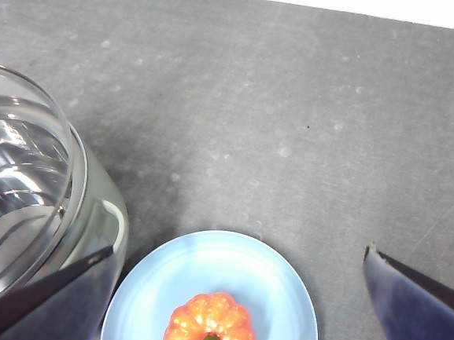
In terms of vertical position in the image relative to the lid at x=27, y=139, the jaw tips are further down.
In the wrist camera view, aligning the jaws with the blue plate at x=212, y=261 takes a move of 32 mm to the left and 143 mm down.
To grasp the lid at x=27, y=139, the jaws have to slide left.
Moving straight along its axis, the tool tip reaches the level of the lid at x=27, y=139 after 241 mm.
